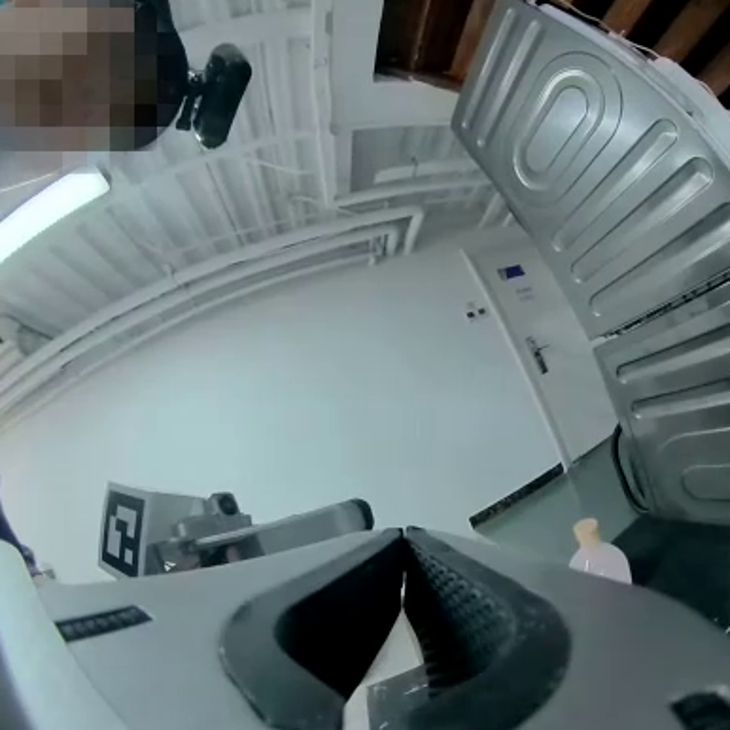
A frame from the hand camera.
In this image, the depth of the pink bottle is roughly 29 cm.
